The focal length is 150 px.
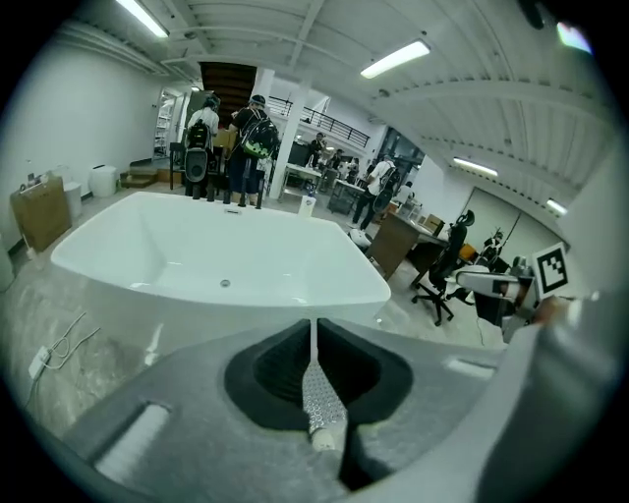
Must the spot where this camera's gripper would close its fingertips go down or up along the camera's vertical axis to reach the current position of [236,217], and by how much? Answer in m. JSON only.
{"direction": "up", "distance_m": 0.256}

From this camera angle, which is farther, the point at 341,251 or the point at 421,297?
the point at 421,297

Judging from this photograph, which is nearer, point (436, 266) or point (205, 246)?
point (205, 246)

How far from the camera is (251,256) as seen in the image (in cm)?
93.6

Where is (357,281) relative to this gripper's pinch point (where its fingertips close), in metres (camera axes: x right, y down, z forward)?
(0.208, 0.104, 0.648)

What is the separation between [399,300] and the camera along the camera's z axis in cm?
153.9

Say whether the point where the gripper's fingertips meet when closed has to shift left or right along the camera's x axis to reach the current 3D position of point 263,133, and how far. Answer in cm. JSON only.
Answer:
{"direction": "left", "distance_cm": 55.1}

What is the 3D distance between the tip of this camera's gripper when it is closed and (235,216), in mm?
896

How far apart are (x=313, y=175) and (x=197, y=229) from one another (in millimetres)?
2673

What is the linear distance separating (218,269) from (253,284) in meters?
0.254

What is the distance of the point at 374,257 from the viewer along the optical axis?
1.704 meters

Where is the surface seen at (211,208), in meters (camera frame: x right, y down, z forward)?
(-0.617, -0.254, 0.761)

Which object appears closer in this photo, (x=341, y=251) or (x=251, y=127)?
(x=341, y=251)

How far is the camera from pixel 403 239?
1388 mm

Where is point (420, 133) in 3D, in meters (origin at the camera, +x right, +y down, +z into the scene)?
(2.619, -2.990, 2.700)

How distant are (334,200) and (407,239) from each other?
2.625 meters

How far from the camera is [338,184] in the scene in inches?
133.65

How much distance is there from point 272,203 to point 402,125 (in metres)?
3.692

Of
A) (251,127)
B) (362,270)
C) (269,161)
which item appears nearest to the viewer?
(362,270)

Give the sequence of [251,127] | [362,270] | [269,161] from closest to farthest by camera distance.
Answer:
[362,270] → [251,127] → [269,161]

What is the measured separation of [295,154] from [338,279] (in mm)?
3172

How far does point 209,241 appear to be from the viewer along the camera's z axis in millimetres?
812

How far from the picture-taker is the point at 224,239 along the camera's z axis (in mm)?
834

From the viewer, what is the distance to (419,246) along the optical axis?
1839 mm

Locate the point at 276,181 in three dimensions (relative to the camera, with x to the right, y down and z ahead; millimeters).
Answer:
(-836, -1498, 2944)

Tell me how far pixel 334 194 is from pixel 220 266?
3.288 metres

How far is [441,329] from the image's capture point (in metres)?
1.286
